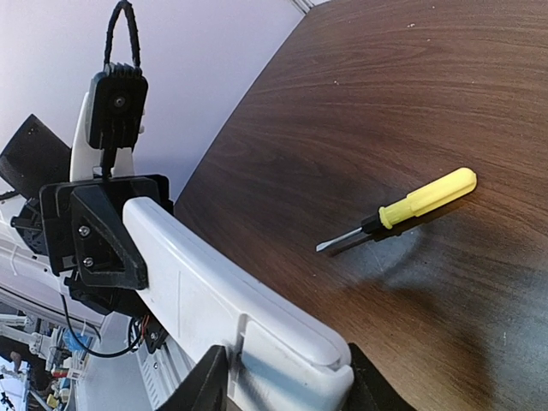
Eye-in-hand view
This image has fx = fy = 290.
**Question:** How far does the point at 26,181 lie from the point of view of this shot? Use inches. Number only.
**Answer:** 7.2

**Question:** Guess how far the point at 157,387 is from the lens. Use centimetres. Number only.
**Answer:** 33.8

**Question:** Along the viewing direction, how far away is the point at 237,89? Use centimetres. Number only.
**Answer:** 63.7

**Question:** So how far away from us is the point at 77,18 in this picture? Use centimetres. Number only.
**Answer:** 40.2

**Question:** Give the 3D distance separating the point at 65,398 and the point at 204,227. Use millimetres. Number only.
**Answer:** 1666

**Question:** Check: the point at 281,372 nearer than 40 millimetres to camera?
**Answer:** No

